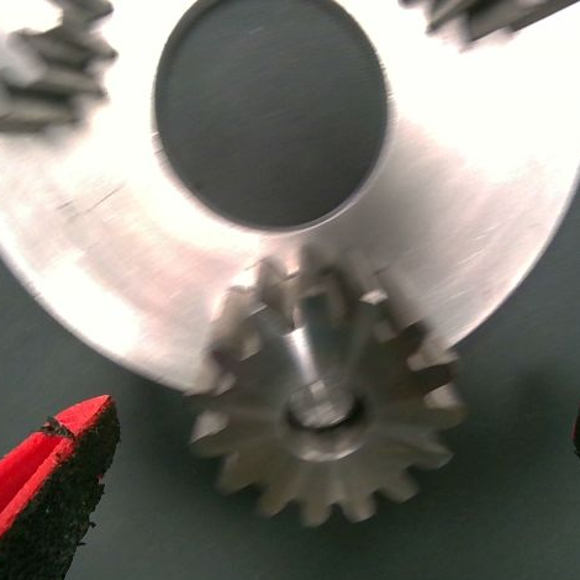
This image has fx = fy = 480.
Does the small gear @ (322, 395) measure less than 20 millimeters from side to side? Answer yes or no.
No
